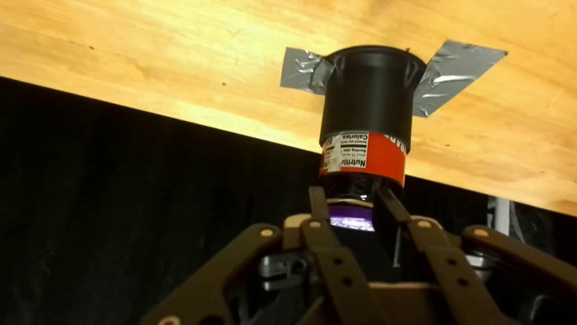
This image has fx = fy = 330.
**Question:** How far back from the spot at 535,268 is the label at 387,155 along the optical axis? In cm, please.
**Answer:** 15.9 centimetres

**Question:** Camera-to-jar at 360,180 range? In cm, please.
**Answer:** 25.3 centimetres

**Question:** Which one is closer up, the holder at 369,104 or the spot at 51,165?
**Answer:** the holder at 369,104

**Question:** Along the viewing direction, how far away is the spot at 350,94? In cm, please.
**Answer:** 27.3 centimetres

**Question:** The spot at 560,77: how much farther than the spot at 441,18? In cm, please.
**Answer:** 4.2 centimetres

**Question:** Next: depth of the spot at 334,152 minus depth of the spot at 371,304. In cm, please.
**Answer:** 19.1 centimetres

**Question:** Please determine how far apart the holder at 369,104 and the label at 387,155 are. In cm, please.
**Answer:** 4.4 centimetres

